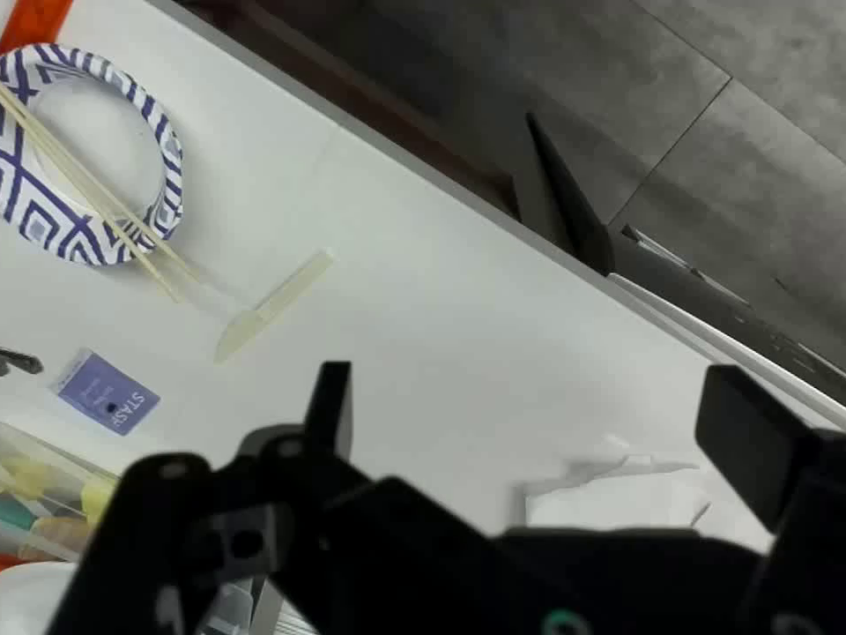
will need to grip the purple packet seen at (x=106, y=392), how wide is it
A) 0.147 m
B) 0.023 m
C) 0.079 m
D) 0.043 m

C) 0.079 m

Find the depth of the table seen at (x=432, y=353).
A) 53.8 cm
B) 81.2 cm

A) 53.8 cm

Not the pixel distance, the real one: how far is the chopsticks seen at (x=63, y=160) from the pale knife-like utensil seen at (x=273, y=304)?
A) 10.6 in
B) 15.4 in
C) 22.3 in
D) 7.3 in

D) 7.3 in

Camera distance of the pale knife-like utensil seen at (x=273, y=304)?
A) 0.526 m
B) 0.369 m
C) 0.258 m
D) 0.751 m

A) 0.526 m

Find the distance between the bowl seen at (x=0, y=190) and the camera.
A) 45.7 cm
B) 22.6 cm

A) 45.7 cm

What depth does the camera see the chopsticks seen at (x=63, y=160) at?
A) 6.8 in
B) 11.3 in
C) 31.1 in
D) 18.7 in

D) 18.7 in

